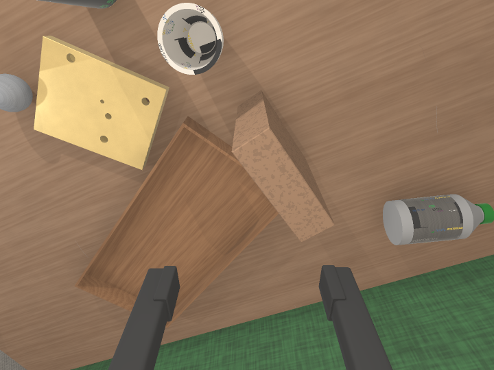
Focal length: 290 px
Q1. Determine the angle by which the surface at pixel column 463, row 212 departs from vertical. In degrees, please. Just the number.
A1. 45

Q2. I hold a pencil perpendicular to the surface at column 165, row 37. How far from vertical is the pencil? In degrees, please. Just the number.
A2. 88

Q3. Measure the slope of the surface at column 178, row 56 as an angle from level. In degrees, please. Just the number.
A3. 86

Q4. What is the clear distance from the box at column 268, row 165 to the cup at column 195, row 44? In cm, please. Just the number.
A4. 6.0

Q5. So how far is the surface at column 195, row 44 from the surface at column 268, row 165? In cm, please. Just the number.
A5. 19.9

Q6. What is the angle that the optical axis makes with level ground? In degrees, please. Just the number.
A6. 62

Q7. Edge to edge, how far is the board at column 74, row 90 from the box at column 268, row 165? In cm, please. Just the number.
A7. 9.1

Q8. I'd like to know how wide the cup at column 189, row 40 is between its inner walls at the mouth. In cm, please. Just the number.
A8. 5.2

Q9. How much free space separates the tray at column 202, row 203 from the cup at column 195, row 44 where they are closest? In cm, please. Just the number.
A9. 7.0

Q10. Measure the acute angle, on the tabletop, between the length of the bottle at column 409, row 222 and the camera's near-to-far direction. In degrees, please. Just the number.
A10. 82

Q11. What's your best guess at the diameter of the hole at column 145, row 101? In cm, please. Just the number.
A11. 1.0

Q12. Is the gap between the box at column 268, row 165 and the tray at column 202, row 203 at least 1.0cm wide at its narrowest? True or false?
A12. True.

